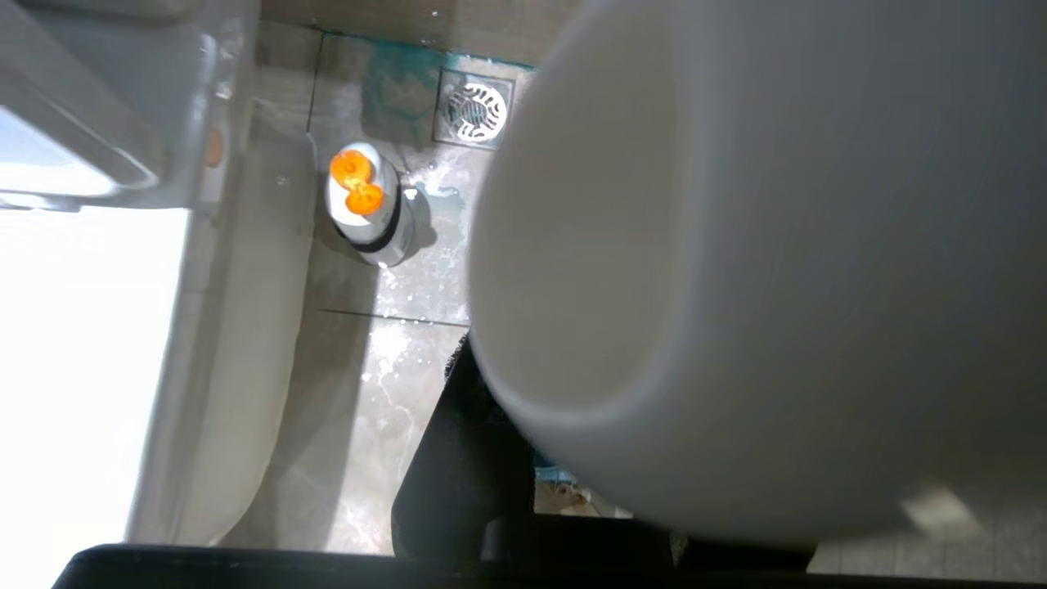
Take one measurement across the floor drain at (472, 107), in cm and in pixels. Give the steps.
True size ≈ 10.4 cm
Edge pixels: (467, 146), (477, 75)
Apparent size = √((477 - 467)² + (146 - 75)²) = 72 px
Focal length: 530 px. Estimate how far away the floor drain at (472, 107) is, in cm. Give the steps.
Depth = focal length · true size / apparent size = 530 · 10.4 / 72 = 76.6 cm
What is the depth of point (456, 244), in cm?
71.3
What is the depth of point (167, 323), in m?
0.26
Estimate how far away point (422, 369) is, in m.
0.69
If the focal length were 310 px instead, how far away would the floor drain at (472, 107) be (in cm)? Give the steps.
Depth = focal length · true size / apparent size = 310 · 10.4 / 72 = 44.8 cm
